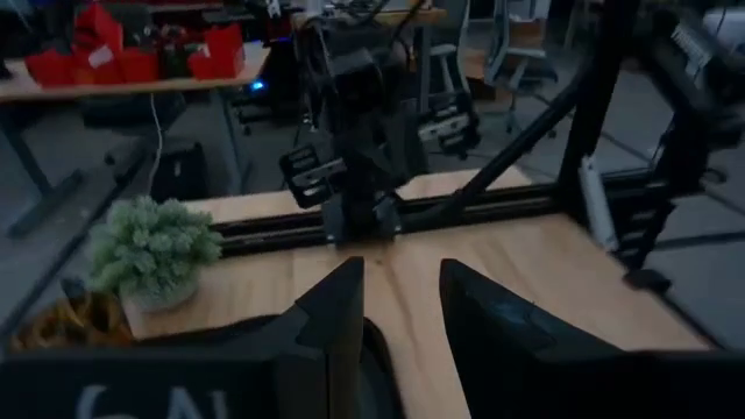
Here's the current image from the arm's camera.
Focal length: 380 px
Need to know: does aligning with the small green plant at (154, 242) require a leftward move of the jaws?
yes
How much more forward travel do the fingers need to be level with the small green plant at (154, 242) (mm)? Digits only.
312
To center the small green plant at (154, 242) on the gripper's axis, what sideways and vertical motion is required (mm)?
left: 276, then down: 131
